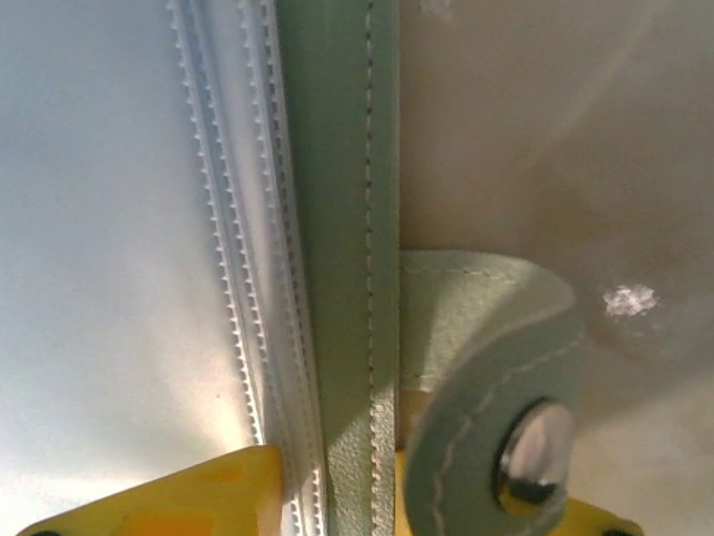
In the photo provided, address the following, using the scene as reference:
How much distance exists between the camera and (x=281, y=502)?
92 mm

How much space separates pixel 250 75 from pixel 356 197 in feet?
0.064

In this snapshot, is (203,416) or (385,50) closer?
(385,50)

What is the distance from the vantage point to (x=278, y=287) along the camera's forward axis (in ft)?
0.253

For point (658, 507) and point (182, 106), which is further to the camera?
point (658, 507)

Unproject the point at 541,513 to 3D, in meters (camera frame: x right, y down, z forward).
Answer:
(0.021, 0.029, 0.069)

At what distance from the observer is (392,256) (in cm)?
7.5

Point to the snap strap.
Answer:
(501, 436)

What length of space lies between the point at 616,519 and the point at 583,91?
0.050m

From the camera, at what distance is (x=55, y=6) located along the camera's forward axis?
64 mm

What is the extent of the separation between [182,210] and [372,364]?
1.29 inches

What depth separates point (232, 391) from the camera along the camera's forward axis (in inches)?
3.32

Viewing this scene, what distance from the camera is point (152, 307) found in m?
0.081

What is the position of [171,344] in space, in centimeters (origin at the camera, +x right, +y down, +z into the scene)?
(-2.7, 1.1, 8.3)

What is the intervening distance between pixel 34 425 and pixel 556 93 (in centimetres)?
9.3

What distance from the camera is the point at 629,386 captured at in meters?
0.083

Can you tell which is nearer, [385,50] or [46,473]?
[385,50]

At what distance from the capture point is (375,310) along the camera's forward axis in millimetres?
77
